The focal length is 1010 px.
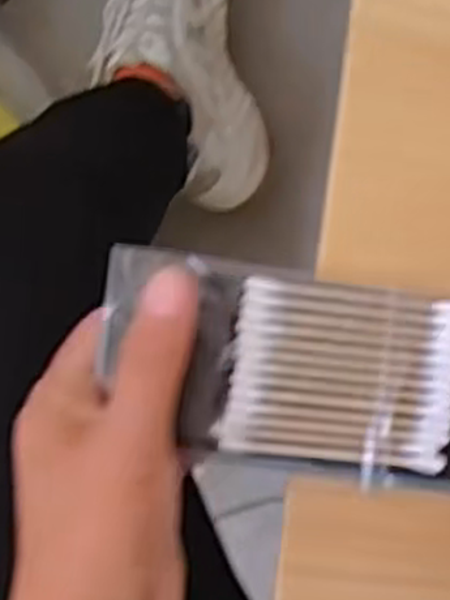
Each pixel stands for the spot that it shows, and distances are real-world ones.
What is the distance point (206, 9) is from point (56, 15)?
0.556ft

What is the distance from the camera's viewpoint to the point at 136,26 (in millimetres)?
774

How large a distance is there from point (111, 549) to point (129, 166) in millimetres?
421

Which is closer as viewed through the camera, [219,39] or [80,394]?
[80,394]

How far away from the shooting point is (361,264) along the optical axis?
331mm

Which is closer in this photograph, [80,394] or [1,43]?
[80,394]

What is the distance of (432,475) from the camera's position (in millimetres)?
326

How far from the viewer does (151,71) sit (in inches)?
29.63

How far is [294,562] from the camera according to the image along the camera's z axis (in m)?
0.324

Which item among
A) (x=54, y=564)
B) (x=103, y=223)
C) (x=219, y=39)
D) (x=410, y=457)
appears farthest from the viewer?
(x=219, y=39)

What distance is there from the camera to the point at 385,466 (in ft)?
1.064

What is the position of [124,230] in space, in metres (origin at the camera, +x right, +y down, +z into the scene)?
(-0.065, -0.046, 0.656)

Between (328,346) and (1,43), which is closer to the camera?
(328,346)

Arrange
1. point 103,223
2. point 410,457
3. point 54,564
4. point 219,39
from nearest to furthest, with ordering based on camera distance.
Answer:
point 54,564 < point 410,457 < point 103,223 < point 219,39

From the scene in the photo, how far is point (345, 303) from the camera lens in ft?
1.076

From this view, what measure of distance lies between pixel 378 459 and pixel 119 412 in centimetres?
8.5

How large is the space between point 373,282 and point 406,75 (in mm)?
70

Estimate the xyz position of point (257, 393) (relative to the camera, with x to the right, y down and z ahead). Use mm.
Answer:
(10, 30, 327)

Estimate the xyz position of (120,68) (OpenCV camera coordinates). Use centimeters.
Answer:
(-8.0, -17.7, 76.5)

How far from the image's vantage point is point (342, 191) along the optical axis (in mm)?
332

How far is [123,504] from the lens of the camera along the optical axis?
29.9cm

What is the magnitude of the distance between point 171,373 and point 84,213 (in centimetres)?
32.8
